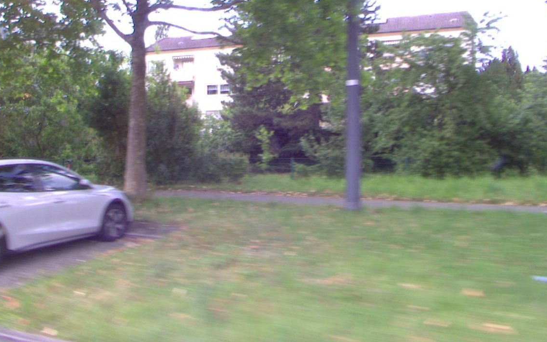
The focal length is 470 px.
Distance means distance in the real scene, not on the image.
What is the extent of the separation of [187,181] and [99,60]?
648 cm

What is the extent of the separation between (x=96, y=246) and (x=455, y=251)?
18.3ft

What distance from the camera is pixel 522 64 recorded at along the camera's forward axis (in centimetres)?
4652

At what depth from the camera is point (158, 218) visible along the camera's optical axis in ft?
33.2

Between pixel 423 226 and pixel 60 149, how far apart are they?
21.6 metres

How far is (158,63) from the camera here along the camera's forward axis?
22272 millimetres

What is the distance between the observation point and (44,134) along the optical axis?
25.4m

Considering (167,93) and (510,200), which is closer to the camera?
(510,200)

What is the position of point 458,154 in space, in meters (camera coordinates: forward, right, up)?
(19.73, 7.39, 0.64)

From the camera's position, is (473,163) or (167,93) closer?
(473,163)

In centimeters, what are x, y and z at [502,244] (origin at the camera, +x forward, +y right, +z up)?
(713, 327, -101)

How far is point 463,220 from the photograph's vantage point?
10.5 m

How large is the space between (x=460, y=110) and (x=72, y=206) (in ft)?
64.7

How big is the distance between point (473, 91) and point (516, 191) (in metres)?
6.23

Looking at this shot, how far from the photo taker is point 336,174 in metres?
19.8

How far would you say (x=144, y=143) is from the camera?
487 inches

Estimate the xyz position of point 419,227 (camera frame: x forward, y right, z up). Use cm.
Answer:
(879, 260, -97)

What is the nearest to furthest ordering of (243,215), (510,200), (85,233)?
1. (85,233)
2. (243,215)
3. (510,200)

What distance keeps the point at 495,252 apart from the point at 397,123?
15.1m

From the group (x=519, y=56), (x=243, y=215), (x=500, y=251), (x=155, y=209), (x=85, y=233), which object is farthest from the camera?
(x=519, y=56)

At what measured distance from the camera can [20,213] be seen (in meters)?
6.36

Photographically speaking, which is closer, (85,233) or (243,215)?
(85,233)

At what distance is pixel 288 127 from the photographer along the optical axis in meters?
25.7
